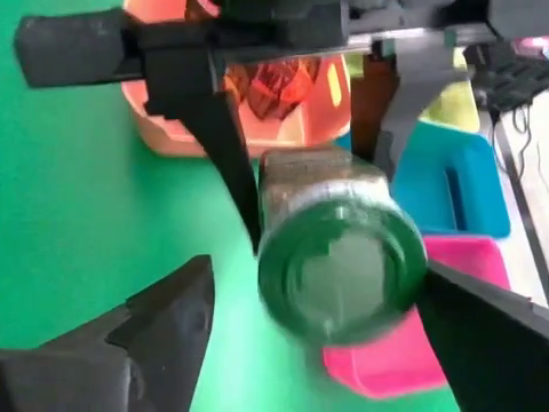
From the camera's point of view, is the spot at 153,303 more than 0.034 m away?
Yes.
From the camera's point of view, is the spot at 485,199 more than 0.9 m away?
No.
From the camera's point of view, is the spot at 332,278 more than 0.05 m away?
Yes.
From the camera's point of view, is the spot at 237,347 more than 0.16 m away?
Yes.
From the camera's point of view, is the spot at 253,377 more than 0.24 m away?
Yes.
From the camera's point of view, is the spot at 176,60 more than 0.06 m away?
Yes.
